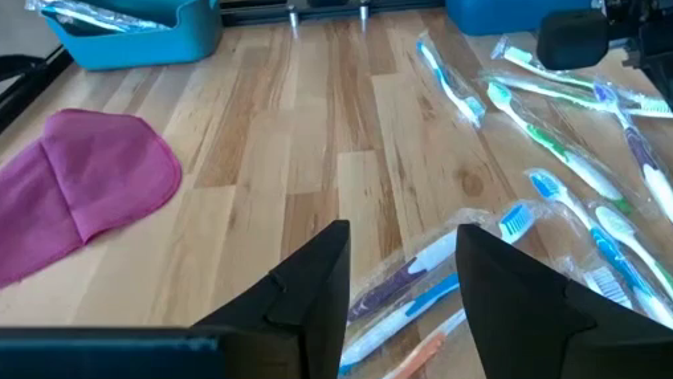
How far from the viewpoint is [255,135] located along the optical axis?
0.433 m

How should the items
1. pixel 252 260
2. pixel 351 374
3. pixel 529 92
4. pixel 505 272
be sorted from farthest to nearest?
pixel 529 92
pixel 252 260
pixel 351 374
pixel 505 272

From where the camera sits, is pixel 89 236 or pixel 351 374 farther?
pixel 89 236

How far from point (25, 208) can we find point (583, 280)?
1.390 ft

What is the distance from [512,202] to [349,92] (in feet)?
0.751

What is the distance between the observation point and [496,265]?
0.080 metres

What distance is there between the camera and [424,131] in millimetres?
405

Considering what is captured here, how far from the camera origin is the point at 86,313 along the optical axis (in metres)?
0.295

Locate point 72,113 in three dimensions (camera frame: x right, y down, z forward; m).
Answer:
(-0.272, -0.079, 0.457)

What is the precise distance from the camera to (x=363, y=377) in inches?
9.35

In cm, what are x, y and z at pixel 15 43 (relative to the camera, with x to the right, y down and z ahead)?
(-223.6, -102.5, 308.7)

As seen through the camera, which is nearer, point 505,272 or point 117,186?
point 505,272

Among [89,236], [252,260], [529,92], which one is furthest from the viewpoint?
[529,92]

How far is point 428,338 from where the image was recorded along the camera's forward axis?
247mm

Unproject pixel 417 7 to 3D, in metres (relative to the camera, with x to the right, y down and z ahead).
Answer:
(0.127, -0.283, 0.648)

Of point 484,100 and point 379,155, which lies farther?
point 484,100

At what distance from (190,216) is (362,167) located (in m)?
0.148

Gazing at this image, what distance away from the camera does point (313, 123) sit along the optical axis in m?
0.436

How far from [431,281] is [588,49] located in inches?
7.18

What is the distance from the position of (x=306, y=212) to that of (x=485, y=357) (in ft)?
0.859

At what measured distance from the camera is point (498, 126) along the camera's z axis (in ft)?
1.310

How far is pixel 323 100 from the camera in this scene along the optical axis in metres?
0.471

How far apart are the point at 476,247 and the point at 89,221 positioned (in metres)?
0.350
